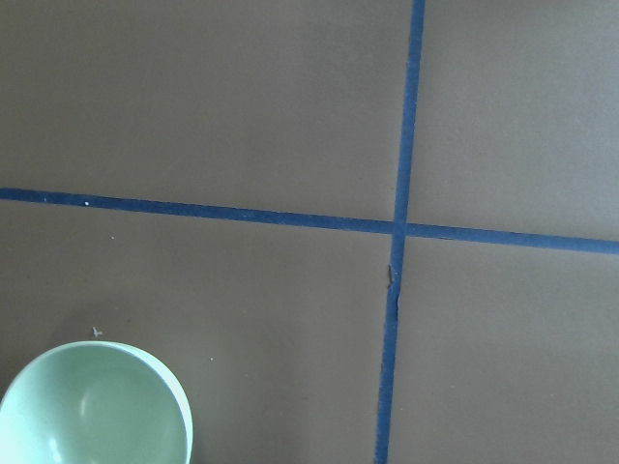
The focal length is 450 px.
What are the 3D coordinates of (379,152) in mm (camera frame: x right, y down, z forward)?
(54, -62, 353)

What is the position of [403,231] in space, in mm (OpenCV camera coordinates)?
(73, 1, 350)

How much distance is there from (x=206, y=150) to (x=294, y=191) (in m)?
0.078

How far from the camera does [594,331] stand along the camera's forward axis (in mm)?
341

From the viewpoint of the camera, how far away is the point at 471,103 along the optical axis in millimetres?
351

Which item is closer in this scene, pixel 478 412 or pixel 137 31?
pixel 478 412

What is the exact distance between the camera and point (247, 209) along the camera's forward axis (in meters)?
0.356

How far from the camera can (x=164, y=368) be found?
0.330m

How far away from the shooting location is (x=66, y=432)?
1.117 feet

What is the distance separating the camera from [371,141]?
0.353m

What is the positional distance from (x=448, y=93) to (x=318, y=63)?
0.345ft

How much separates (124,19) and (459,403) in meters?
0.407

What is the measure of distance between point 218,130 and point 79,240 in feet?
0.469

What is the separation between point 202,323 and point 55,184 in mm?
165

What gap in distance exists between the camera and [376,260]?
1.148 feet

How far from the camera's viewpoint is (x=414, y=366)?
34.6 cm

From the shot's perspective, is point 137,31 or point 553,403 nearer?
point 553,403

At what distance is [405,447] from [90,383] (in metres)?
0.248

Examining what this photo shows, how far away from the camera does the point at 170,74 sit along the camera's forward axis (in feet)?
1.189

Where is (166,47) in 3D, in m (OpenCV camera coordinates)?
(-0.117, -0.149, 0.363)
